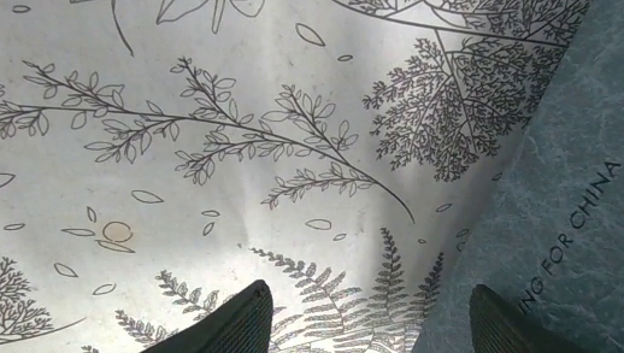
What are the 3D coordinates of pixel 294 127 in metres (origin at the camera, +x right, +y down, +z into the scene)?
(-0.004, -0.013, 0.149)

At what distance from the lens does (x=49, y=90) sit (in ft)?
0.431

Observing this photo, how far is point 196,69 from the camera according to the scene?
0.135 metres

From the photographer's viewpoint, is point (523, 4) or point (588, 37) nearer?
point (588, 37)

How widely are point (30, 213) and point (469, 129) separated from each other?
126 millimetres

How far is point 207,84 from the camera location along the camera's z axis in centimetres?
13.8

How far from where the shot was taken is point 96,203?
5.81 inches

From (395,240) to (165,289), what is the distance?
77 mm

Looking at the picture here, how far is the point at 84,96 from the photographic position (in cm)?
13.3

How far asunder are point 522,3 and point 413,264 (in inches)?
3.68

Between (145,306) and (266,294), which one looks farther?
(145,306)

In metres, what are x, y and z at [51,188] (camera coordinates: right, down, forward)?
(-0.066, 0.004, 0.143)

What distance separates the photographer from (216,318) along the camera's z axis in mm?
114

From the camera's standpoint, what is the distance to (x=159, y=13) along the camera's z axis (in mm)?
128

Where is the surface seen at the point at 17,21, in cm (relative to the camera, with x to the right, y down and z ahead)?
(-6.2, -3.3, 12.3)

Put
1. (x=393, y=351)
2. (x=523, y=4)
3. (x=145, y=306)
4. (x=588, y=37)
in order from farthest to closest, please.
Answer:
(x=393, y=351), (x=145, y=306), (x=523, y=4), (x=588, y=37)

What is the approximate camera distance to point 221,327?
108 millimetres

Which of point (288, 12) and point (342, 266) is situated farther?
point (342, 266)

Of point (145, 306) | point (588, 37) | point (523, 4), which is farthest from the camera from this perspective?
point (145, 306)

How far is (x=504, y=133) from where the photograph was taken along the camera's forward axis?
165 millimetres

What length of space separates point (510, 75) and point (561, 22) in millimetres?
21

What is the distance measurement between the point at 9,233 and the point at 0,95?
0.126 ft

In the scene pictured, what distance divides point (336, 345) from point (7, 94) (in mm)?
133
